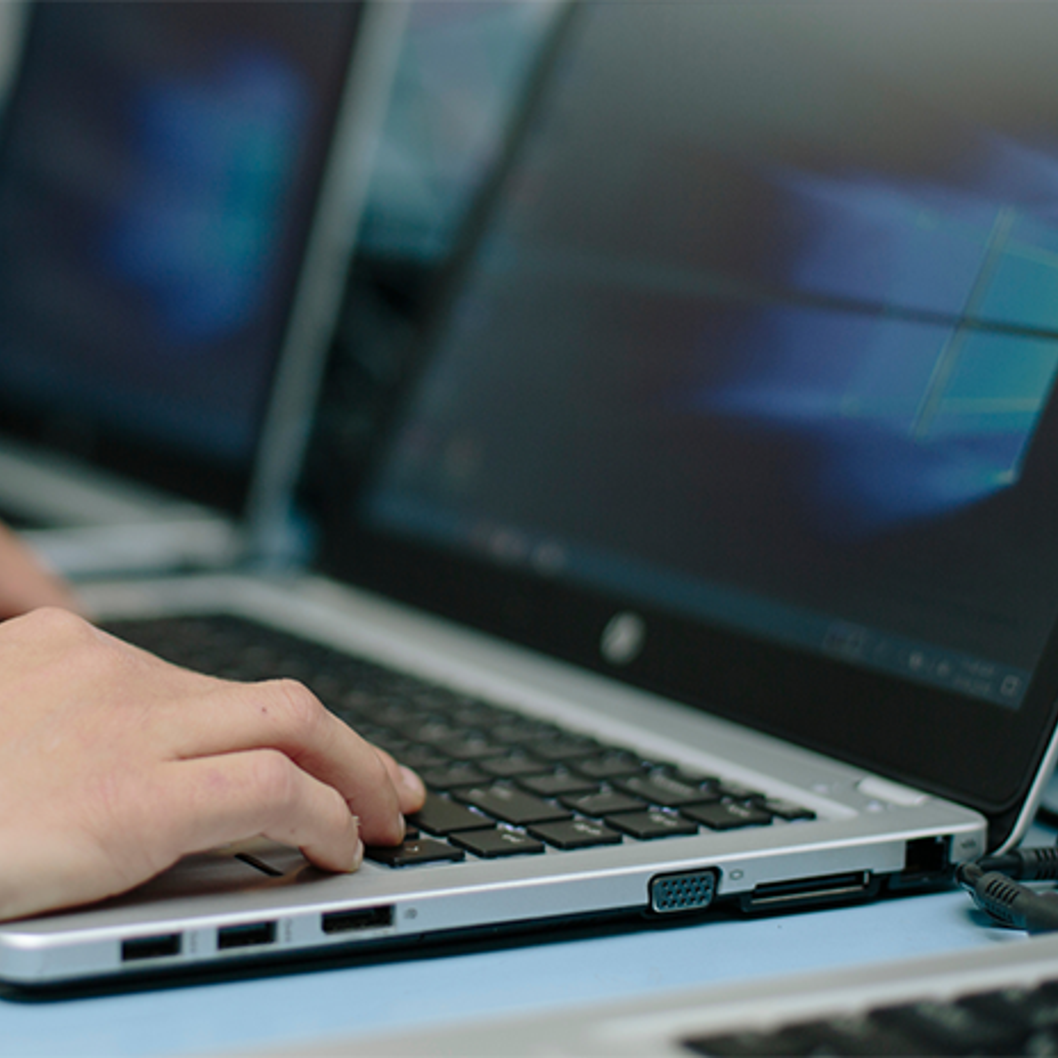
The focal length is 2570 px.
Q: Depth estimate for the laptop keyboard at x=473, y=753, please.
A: About 0.627 meters.
